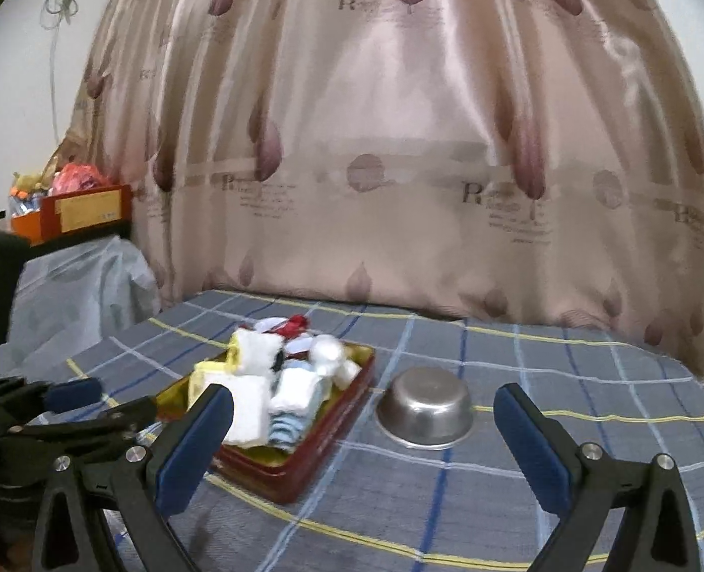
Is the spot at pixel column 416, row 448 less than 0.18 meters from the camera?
Nope.
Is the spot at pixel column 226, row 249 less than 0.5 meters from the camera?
Nope.
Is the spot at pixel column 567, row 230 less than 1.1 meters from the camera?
Yep.
